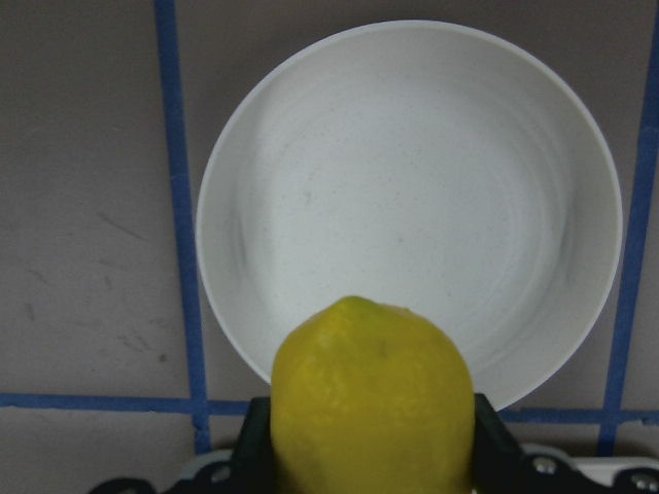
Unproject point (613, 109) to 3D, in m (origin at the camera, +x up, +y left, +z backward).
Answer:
(0.067, -0.136, -0.231)

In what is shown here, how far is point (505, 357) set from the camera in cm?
25.2

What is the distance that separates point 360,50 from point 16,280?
223mm

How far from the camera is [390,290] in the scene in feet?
0.839

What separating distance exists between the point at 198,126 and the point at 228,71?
0.101 feet

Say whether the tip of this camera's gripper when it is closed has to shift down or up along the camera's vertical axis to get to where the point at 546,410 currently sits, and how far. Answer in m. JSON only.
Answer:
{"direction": "down", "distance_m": 0.036}

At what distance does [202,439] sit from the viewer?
288 mm

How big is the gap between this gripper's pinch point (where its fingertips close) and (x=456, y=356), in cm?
4.5

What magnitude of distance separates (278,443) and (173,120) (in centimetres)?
17.5

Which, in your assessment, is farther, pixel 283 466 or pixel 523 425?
pixel 523 425

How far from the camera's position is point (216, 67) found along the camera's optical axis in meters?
0.234

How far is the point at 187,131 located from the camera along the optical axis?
9.54 inches

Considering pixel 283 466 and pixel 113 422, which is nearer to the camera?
pixel 283 466

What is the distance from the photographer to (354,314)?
131 mm

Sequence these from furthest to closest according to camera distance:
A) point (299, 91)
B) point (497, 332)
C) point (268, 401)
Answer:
1. point (497, 332)
2. point (299, 91)
3. point (268, 401)

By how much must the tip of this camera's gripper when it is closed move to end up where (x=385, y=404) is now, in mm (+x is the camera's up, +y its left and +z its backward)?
(19, -2, 42)

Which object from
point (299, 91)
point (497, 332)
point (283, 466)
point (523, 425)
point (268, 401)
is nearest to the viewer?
point (283, 466)

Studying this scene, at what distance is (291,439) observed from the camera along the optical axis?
122mm

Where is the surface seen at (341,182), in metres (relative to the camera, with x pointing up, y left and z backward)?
(0.033, -0.005, -0.242)

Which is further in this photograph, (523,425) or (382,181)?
(523,425)

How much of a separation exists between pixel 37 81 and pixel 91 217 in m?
0.072

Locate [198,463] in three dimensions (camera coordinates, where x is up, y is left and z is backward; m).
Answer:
(-0.131, 0.081, -0.290)

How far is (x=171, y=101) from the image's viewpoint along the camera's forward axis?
23.9cm

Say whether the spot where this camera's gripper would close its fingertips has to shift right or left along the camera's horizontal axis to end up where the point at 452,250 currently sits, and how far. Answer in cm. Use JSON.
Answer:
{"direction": "right", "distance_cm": 5.1}

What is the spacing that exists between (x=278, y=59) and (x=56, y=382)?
225 millimetres

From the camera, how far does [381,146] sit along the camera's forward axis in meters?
0.237

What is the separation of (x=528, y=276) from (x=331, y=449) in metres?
0.170
